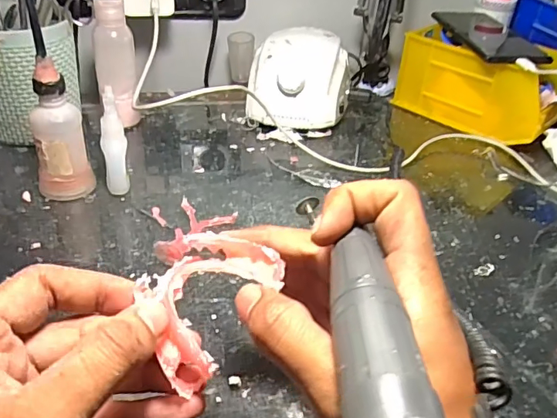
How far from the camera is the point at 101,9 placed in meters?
0.449

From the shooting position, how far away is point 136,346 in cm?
17.5

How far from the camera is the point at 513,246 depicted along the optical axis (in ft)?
1.314

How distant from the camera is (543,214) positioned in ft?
1.453

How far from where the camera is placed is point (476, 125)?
0.552 meters

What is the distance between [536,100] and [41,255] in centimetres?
46.9

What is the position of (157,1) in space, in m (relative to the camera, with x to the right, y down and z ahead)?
(-0.120, -0.206, 0.497)

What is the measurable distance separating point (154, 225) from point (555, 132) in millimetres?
423

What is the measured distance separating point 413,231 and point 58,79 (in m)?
0.290

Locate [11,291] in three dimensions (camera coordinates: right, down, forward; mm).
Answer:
(-103, 32, 194)

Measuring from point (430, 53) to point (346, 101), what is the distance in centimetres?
10.8

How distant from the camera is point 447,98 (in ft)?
1.846

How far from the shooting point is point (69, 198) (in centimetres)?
40.5

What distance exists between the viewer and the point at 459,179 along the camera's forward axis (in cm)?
48.1

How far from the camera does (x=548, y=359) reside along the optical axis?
311mm

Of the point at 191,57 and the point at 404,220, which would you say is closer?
the point at 404,220

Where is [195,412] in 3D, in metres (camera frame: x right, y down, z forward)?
(-0.034, 0.083, 0.205)

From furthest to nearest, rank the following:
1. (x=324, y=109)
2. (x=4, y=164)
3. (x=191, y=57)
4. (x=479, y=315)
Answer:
(x=191, y=57)
(x=324, y=109)
(x=4, y=164)
(x=479, y=315)

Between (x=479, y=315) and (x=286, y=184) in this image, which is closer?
(x=479, y=315)

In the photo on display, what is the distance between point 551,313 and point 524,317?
22 mm

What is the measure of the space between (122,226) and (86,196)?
52 mm

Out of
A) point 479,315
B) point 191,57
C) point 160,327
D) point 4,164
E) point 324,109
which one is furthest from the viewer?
point 191,57

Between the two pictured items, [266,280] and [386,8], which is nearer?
[266,280]
